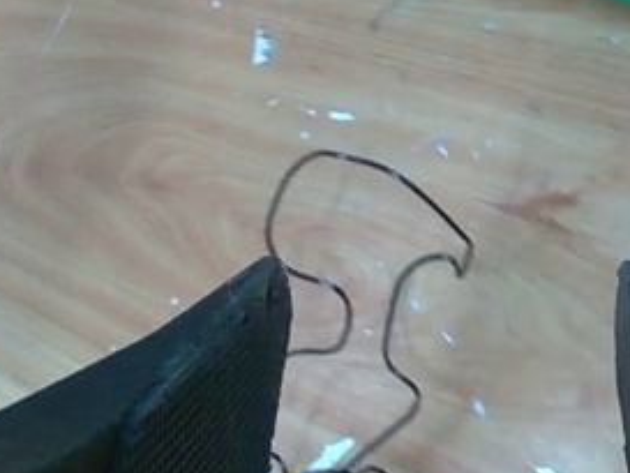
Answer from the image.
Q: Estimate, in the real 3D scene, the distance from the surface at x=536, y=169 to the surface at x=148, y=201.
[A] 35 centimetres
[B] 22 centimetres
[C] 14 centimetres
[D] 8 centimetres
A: [C] 14 centimetres
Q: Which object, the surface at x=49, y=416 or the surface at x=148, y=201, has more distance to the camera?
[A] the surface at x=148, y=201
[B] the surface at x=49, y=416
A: [A] the surface at x=148, y=201
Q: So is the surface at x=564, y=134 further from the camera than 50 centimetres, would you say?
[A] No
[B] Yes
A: [A] No
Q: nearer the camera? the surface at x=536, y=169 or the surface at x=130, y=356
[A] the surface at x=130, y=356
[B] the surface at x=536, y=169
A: [A] the surface at x=130, y=356
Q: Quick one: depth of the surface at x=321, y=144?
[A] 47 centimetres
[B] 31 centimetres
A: [B] 31 centimetres
